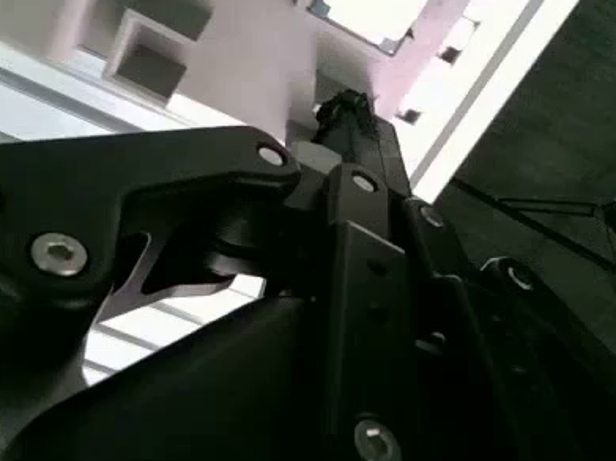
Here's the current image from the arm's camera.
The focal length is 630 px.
point (x=252, y=452) distance from viewpoint:
0.07 metres
which farther point (x=322, y=164) vs point (x=49, y=293):
point (x=322, y=164)
depth reading for point (x=437, y=63):
0.33 metres
point (x=21, y=132) observed depth:
0.36 metres
point (x=423, y=345) depth (from camera):
0.10 metres
point (x=607, y=93) depth (from camera):
1.22 metres
point (x=423, y=345) / point (x=437, y=63) distance:
0.26 metres
